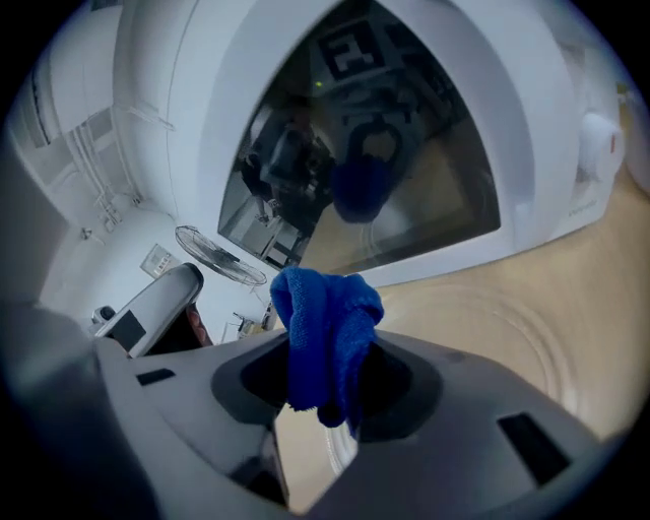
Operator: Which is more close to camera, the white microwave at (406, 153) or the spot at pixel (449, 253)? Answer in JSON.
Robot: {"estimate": "white microwave at (406, 153)"}
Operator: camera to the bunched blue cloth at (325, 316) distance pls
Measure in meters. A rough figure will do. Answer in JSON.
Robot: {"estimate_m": 0.09}
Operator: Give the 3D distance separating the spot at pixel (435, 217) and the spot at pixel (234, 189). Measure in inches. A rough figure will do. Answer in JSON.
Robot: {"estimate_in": 7}
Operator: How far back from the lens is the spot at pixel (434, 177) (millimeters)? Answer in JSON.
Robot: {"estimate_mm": 76}
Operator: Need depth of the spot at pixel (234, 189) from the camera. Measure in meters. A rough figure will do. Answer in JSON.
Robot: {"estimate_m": 0.12}
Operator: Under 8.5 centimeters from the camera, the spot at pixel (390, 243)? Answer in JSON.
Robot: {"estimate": false}
